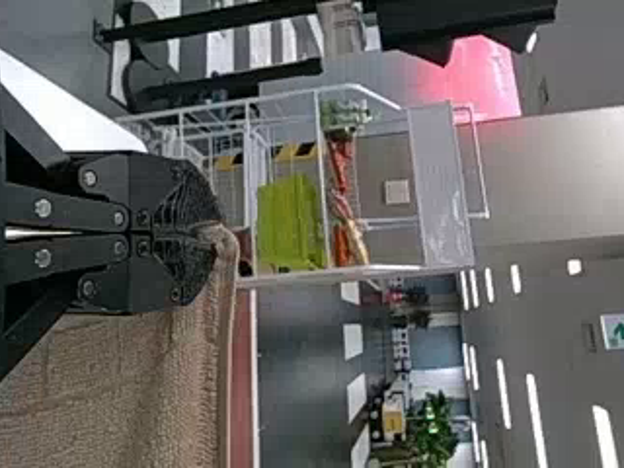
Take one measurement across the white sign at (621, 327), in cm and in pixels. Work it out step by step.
Real size ≈ 21.3 cm
Edge pixels: (620, 315), (623, 348)
Size in pixels = √((623 - 620)² + (348 - 315)²) = 33 px
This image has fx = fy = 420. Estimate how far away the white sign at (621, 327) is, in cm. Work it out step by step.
Distance = focal length · real size / size in pixels = 420 · 21.3 / 33 = 271.1 cm
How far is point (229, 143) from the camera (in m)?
2.425
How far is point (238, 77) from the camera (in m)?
1.958
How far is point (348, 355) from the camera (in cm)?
660.7
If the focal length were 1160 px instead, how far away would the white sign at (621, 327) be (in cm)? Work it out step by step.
Distance = focal length · real size / size in pixels = 1160 · 21.3 / 33 = 748.7 cm
